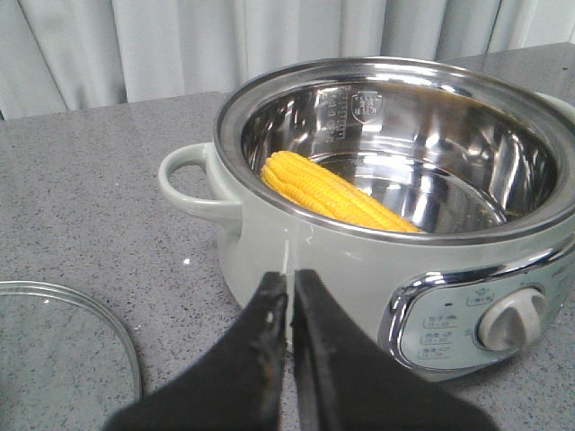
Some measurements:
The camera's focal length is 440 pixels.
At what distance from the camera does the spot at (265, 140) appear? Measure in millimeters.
The spot at (265, 140) lies at roughly 358mm from the camera.
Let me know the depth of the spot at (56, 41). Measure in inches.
The spot at (56, 41) is at a depth of 22.4in.
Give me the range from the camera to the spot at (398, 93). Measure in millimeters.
From where the picture was taken, the spot at (398, 93) is about 389mm away.
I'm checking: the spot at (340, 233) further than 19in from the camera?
No.
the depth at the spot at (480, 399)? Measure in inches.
Looking through the camera, the spot at (480, 399) is about 11.4in away.
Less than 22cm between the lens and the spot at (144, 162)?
No.
